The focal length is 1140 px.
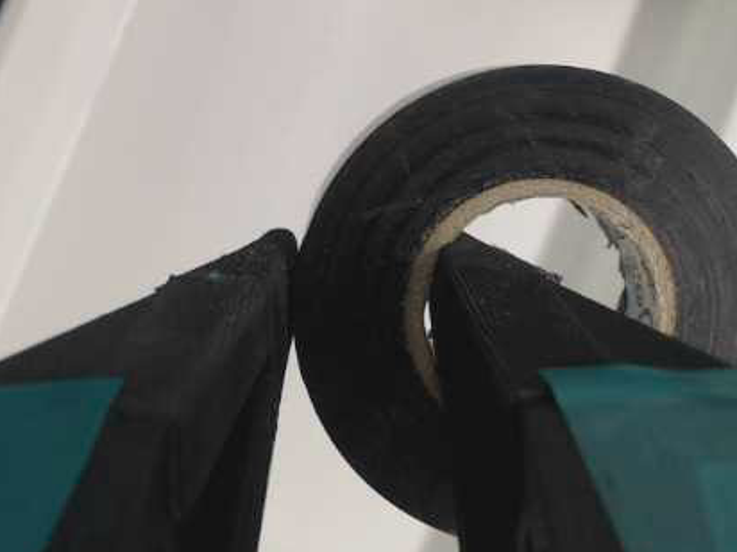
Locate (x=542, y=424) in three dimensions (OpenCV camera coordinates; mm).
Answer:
(15, 13, 97)

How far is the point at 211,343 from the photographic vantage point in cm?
10.9

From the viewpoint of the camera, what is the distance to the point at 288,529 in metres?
0.377

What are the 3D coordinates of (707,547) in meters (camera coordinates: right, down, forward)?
(0.023, 0.019, 0.080)

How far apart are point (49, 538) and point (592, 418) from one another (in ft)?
0.145

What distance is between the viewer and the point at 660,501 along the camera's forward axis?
88 mm

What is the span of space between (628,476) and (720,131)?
277 mm

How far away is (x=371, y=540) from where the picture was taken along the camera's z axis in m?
0.379

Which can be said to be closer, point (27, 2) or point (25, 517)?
point (25, 517)

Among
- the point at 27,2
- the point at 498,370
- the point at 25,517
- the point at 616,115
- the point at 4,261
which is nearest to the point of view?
the point at 25,517

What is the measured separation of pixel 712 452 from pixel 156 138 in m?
0.308

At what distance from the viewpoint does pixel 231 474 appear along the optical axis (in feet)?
0.438

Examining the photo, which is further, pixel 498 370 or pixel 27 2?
pixel 27 2

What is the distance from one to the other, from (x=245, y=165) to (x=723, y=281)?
0.820 feet

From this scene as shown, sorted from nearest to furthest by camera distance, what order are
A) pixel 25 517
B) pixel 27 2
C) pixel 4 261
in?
pixel 25 517 → pixel 27 2 → pixel 4 261

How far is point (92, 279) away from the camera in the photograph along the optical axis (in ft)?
1.235

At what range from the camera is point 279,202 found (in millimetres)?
378

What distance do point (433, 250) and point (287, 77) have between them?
0.242 metres

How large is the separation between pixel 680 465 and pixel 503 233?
0.292m

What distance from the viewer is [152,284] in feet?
1.237

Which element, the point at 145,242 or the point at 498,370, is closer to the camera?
the point at 498,370

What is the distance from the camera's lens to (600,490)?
0.089m

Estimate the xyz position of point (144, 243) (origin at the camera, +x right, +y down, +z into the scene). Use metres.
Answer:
(-0.075, -0.011, 0.377)
